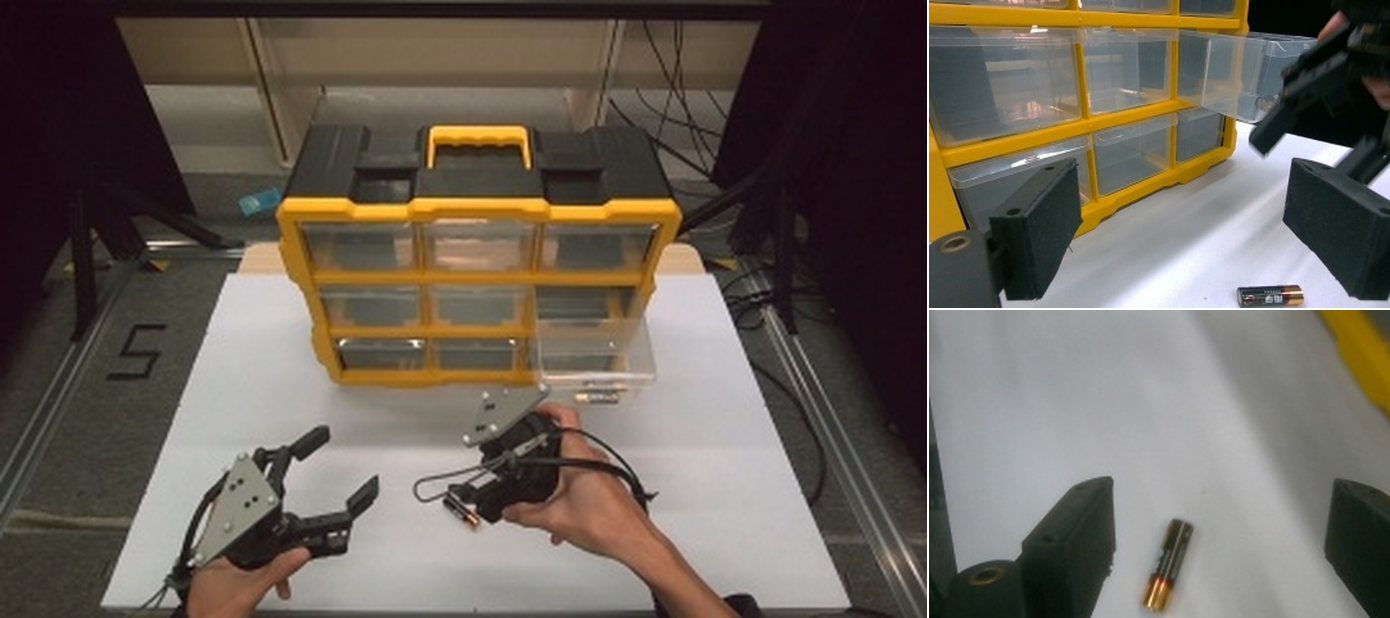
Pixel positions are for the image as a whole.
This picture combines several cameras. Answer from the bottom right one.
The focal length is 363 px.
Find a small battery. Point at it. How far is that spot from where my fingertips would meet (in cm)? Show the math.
Where the fingertips would meet: at (1216, 497), depth ~ 11.2 cm
Small battery: at (1169, 565), depth ~ 18.9 cm
Ahead = object depth - fingertip depth = 18.9 - 11.2 = 7.7 cm
Right of the fingertips ~ -1.8 cm
Down from the fingertips ~ 4.0 cm
Total distance = sqrt(ahead**2 + right**2 + down**2) = sqrt(7.7**2 + (-1.8)**2 + 4.0**2) = 8.9 cm
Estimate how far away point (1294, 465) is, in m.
0.231
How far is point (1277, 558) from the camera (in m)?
0.206
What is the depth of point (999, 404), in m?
0.233
